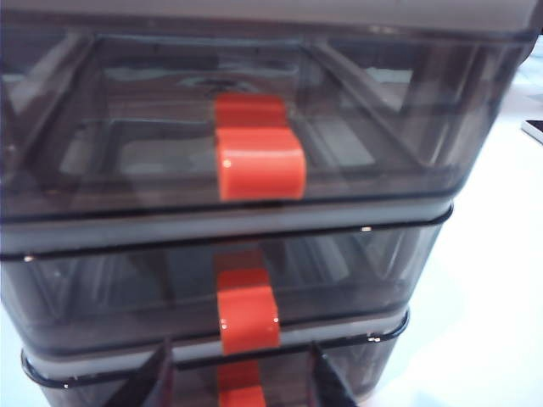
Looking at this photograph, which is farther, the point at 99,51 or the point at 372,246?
the point at 372,246

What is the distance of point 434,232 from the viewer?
0.396 ft

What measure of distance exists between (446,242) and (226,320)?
0.683 ft

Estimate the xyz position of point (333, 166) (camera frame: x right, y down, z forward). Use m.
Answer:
(0.014, -0.010, 0.098)

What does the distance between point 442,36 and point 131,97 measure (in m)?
0.07

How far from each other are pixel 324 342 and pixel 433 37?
4.07 inches

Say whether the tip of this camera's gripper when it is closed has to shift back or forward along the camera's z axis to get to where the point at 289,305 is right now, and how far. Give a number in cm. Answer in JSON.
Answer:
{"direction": "forward", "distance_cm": 3.2}

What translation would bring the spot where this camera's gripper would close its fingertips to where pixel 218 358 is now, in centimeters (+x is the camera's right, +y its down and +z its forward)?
(-1.1, 1.4, 3.4)

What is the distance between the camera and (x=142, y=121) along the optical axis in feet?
0.26

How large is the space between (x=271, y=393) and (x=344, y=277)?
2.44 inches

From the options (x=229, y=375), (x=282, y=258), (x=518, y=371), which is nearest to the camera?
(x=282, y=258)

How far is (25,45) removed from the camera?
67 millimetres

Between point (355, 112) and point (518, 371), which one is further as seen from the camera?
point (518, 371)

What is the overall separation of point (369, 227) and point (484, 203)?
0.24m

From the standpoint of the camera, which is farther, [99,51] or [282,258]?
[282,258]

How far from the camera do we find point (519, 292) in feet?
0.76

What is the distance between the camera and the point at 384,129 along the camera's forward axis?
0.10 metres

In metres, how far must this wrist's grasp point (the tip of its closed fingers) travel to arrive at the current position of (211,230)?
0.03

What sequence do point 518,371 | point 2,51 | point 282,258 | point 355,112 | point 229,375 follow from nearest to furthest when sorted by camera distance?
point 2,51, point 355,112, point 282,258, point 229,375, point 518,371

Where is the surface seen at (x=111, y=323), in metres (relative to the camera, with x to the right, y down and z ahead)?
(-0.048, 0.034, 0.112)

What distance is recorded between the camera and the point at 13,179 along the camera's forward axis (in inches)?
3.16

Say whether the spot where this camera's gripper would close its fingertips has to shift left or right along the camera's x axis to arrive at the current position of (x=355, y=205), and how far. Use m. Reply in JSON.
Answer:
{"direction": "right", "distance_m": 0.031}

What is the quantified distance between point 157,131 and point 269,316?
0.182ft

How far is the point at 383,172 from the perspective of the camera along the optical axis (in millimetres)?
103

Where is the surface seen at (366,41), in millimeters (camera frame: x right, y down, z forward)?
(18, -34, 81)

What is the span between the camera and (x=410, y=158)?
10.2cm

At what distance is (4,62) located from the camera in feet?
0.22
